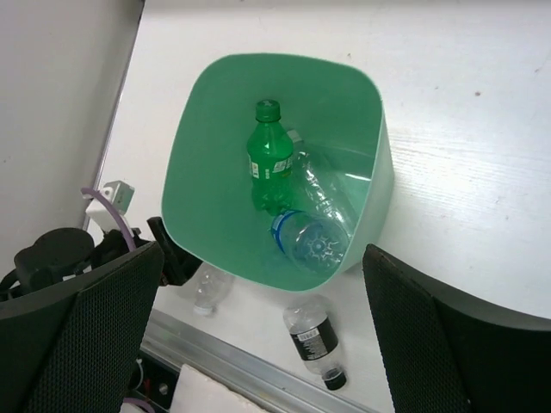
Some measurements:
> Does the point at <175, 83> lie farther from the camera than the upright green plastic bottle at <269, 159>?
yes
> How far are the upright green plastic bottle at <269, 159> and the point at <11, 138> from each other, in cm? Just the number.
55.5
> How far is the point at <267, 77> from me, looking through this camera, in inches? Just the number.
14.2
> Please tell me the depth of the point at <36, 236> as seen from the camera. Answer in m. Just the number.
0.740
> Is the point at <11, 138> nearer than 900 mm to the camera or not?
yes
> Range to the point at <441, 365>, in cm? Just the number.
7.9
